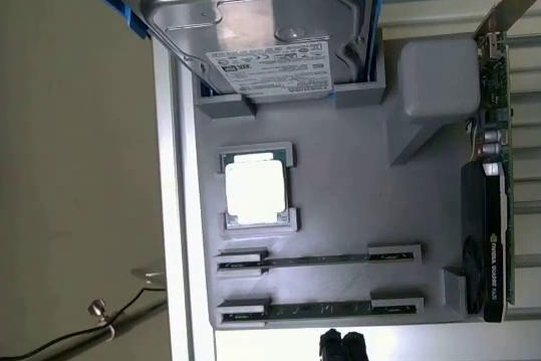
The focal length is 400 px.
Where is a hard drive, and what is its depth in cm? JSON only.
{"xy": [274, 46], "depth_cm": 19.4}
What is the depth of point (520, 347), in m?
0.293
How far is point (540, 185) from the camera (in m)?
0.287
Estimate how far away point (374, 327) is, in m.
0.299
